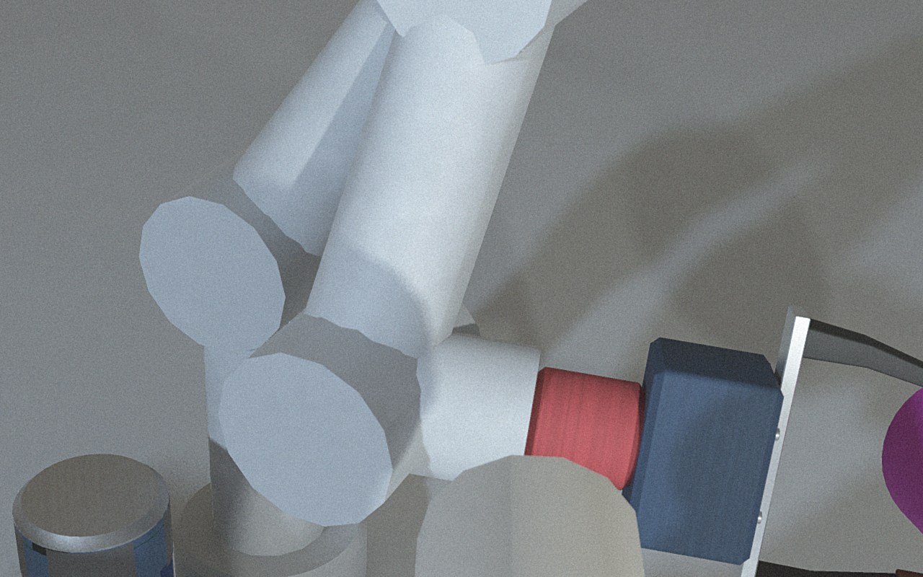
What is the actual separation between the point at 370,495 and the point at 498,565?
20.5 centimetres

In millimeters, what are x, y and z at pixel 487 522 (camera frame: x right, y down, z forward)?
(6, 59, 374)

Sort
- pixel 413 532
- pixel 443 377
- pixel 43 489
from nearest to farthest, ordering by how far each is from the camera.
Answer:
1. pixel 443 377
2. pixel 43 489
3. pixel 413 532

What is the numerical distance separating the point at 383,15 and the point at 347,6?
1.013 metres

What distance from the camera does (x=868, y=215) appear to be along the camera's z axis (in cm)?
118.0

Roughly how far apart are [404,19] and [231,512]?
0.958 feet

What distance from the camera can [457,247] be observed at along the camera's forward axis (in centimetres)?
56.4

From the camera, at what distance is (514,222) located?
114.6 cm

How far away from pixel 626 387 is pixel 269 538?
0.785ft

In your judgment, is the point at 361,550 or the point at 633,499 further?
the point at 361,550

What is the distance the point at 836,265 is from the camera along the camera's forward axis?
1105 mm

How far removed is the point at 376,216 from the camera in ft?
1.826

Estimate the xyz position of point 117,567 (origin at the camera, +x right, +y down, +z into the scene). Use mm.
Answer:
(-144, 117, 622)

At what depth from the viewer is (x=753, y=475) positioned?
1.841 feet

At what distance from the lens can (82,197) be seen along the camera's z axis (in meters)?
1.154

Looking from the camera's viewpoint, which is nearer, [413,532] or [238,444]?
[238,444]

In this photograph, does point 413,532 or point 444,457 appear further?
point 413,532

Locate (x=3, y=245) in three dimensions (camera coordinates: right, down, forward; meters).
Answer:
(-0.333, -0.031, 1.083)

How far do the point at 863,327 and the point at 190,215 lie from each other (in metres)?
0.554

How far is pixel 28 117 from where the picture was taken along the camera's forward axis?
1285mm

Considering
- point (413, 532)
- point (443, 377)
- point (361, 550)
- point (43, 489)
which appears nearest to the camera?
point (443, 377)

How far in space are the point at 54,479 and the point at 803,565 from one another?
400 mm

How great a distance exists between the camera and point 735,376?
0.562 metres
